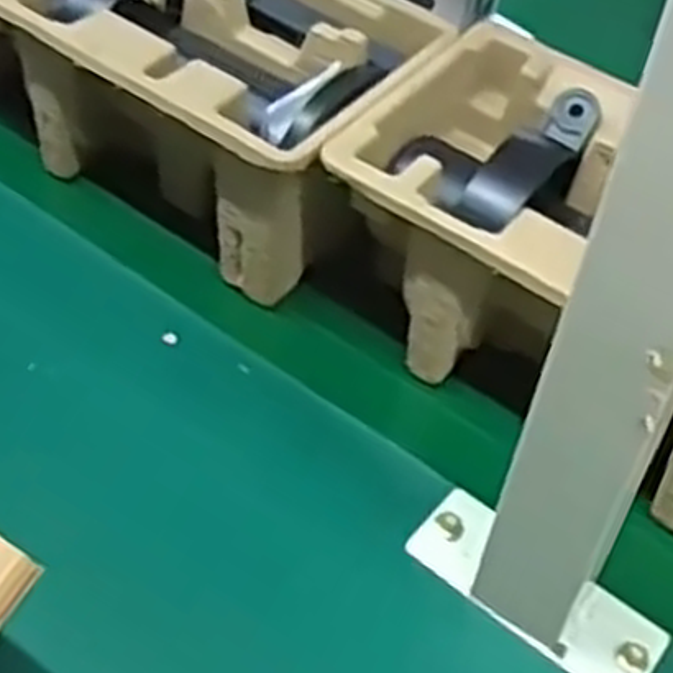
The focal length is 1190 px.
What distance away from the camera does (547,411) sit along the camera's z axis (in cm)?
39.7

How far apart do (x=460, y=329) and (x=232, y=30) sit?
20.0 centimetres

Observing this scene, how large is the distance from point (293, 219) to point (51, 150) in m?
0.152

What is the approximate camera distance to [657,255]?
335 mm

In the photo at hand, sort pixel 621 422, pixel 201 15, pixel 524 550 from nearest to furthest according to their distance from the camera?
1. pixel 621 422
2. pixel 524 550
3. pixel 201 15

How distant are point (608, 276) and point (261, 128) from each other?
0.228 m

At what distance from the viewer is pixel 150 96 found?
51.8 centimetres

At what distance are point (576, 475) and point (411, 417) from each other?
7.39 inches

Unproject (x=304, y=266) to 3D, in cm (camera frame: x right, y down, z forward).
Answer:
(-1.6, -3.5, 58.7)

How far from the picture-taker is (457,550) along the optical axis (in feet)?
1.626

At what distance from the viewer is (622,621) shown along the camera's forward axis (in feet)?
1.585

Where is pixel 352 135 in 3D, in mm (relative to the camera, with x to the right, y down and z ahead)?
(7, -86, 506)

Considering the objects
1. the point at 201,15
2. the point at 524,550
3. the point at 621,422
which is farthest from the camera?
the point at 201,15

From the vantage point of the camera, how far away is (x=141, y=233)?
24.22 inches

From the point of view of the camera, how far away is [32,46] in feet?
1.874

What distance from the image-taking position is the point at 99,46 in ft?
1.734

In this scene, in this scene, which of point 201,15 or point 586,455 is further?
point 201,15

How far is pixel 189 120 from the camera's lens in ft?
1.666

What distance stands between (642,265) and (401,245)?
19.5 cm

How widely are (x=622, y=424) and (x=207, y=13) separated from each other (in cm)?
33.2

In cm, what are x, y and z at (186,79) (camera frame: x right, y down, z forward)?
(-6.7, -11.5, 52.1)

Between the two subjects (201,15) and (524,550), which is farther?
(201,15)
